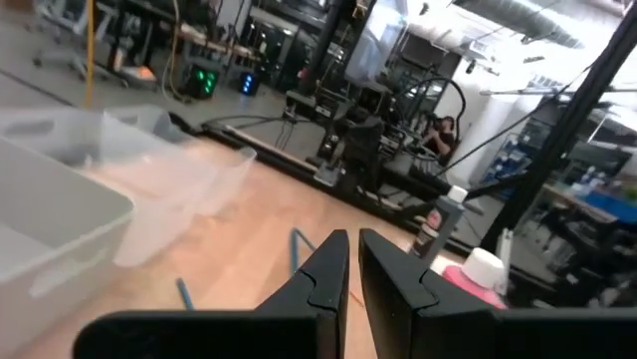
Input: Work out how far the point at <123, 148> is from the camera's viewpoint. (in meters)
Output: about 0.426 m
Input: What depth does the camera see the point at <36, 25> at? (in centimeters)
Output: about 463.1 cm
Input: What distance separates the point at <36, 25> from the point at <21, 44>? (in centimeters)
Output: about 135.3 cm
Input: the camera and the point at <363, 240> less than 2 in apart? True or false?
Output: false
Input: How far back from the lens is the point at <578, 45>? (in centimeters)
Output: about 408.0 cm
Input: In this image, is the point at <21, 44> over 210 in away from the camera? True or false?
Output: false
